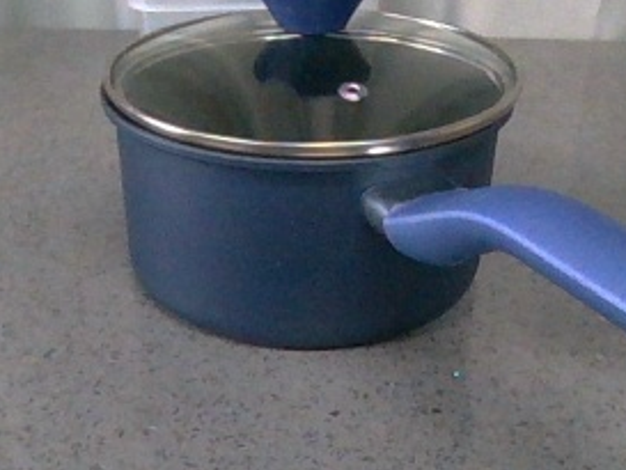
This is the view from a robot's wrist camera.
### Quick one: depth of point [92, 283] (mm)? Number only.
408

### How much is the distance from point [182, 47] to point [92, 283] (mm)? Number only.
112

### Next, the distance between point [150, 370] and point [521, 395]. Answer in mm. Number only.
142

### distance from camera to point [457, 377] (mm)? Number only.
350

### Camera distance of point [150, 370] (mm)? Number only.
351

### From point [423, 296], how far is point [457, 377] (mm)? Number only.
35

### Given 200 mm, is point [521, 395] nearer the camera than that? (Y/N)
N

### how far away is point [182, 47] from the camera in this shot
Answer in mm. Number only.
405

